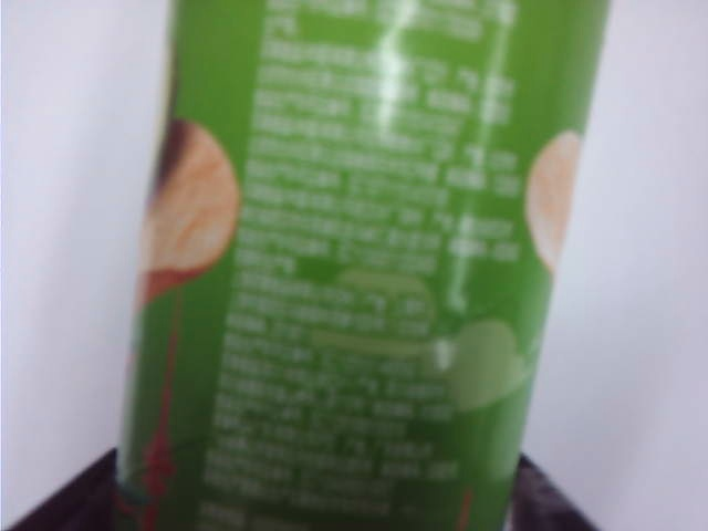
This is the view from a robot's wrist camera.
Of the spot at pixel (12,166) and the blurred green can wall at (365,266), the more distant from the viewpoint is the spot at pixel (12,166).
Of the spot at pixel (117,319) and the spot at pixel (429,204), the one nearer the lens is the spot at pixel (429,204).
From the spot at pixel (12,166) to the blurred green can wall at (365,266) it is 0.12 metres.
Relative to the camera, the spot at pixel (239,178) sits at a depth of 0.06 metres.
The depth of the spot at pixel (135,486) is 0.07 metres.
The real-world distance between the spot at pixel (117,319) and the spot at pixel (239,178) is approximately 0.09 metres.
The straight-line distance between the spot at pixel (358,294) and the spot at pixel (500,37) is 0.03 metres.
